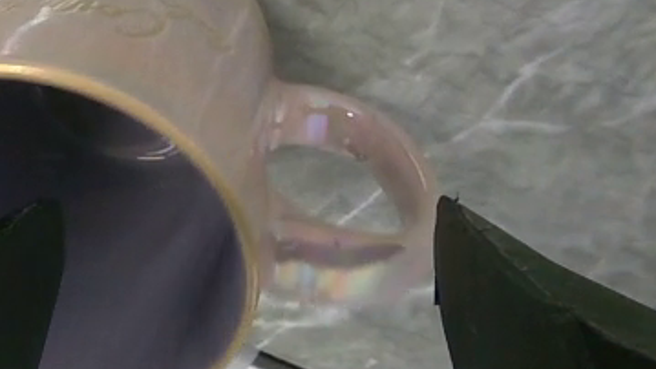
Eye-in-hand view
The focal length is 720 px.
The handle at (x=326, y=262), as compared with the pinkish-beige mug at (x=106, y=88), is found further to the right in the image.
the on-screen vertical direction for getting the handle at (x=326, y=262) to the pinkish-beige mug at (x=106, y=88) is up
